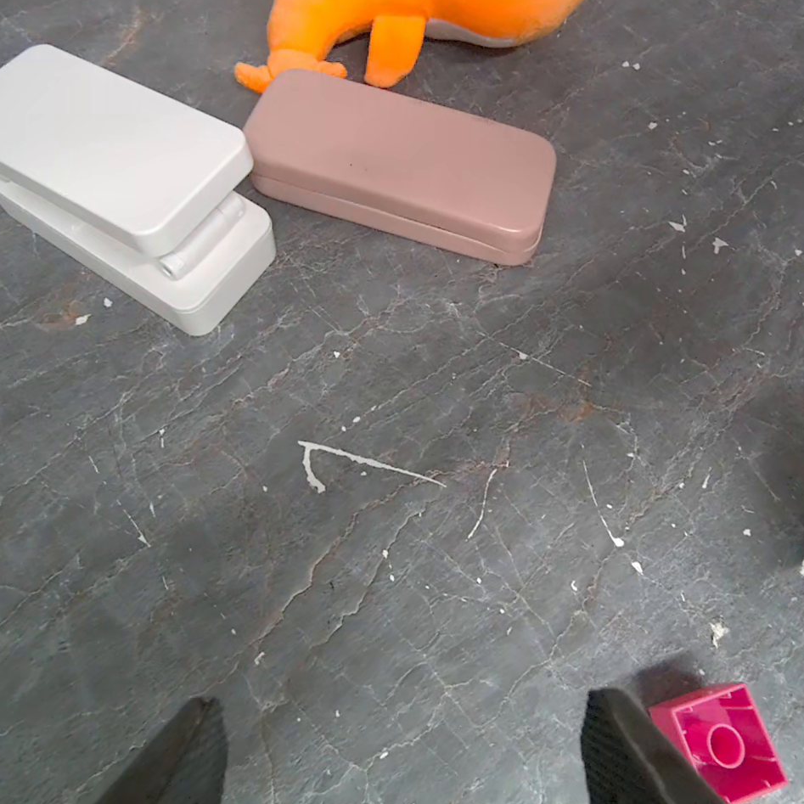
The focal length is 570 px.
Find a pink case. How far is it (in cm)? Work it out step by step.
Location: (404, 165)
Edge pixels: (247, 121), (546, 207)
Size in the image = √((546 − 247)² + (207 − 121)²) = 311 px
Real size ≈ 15.8 cm
Distance = focal length × real size / size in the image = 570 × 15.8 / 311 = 29.0 cm
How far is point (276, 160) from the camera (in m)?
0.287
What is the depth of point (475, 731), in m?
0.217
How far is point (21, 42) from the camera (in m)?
0.350
